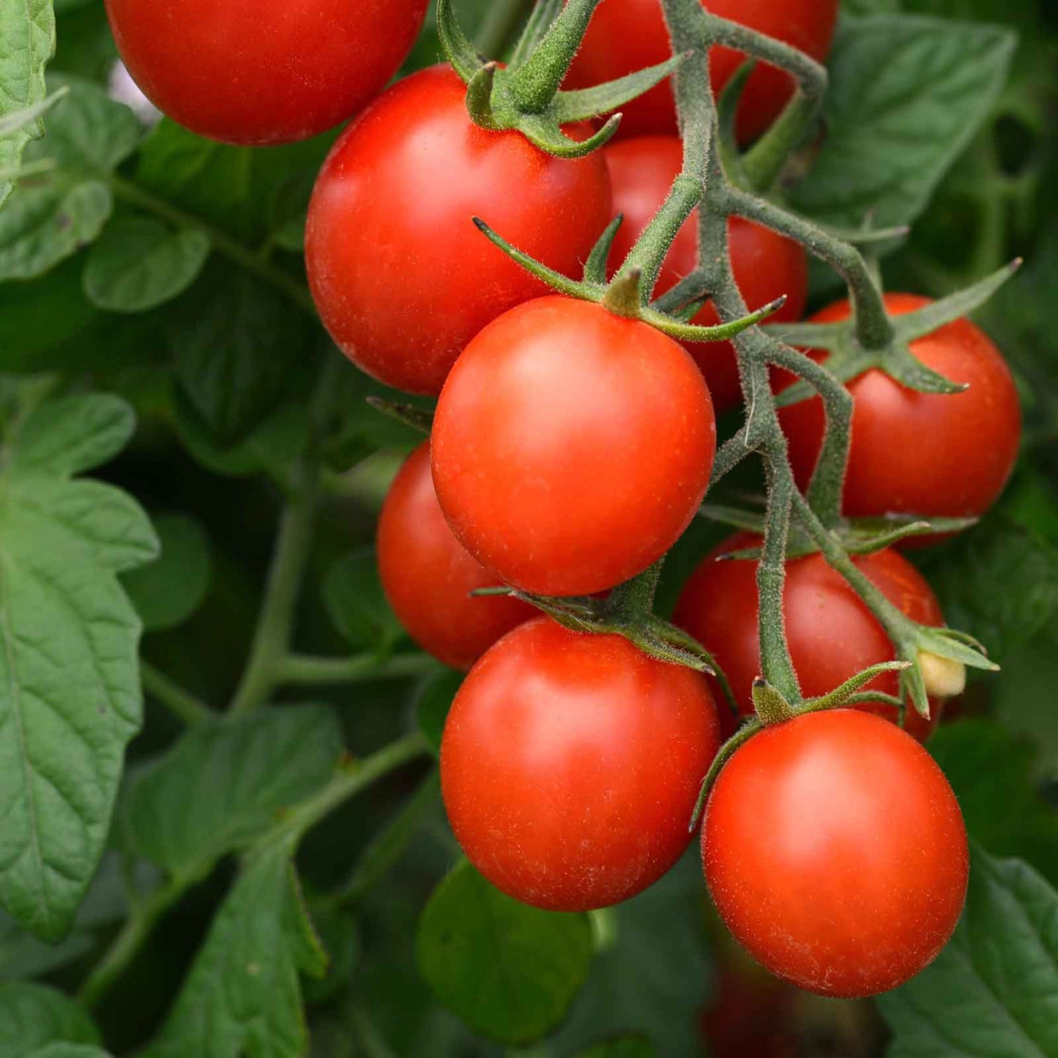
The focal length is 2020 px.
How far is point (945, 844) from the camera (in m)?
0.190
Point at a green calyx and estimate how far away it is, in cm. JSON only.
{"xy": [891, 351], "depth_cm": 22.0}
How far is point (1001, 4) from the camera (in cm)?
30.8
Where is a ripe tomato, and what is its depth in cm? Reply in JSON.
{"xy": [430, 235], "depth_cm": 19.5}
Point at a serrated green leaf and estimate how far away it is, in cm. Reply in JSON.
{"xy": [900, 114], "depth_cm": 25.6}
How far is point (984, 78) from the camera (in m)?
0.254
